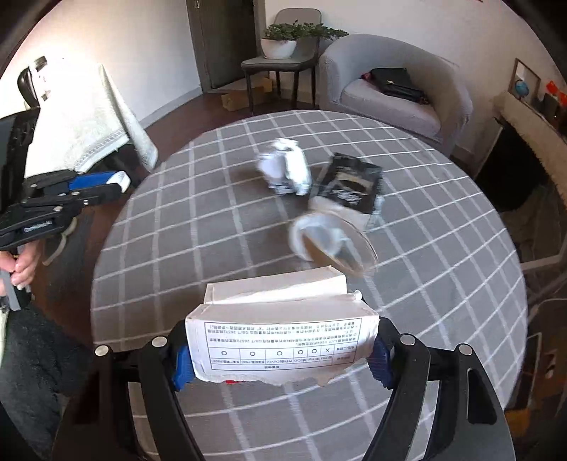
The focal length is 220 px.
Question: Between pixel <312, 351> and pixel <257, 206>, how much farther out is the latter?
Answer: around 12.4 centimetres

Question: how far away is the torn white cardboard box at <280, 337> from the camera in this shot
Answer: around 7.1 centimetres

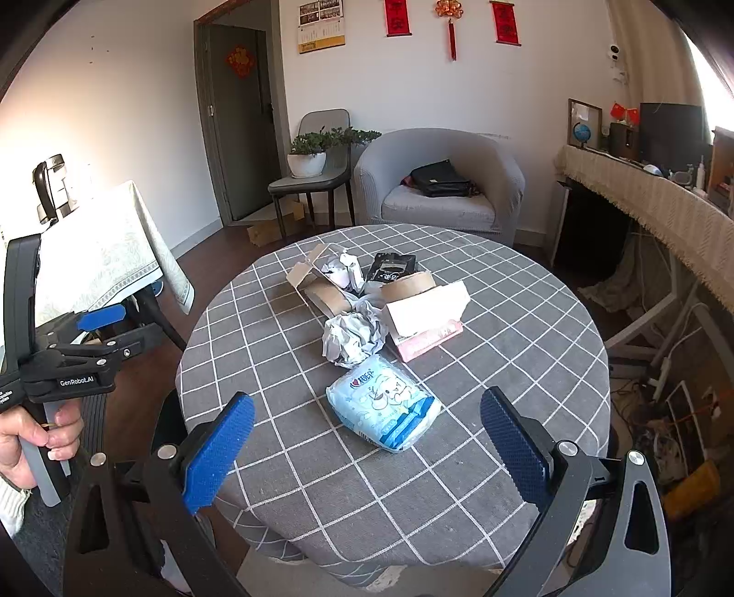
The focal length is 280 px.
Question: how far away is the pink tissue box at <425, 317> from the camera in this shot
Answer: around 22.8 centimetres

